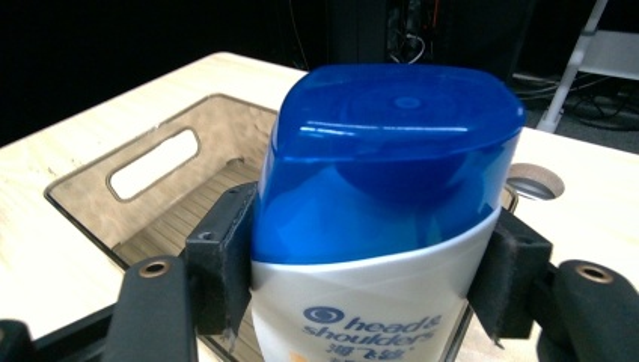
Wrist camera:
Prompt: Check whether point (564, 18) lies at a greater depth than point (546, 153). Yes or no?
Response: Yes

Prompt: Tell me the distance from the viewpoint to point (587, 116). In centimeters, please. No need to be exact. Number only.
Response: 136

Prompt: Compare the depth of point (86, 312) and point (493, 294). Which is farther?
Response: point (86, 312)

